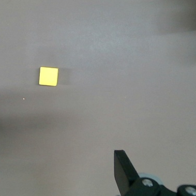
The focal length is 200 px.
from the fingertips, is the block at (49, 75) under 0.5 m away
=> yes
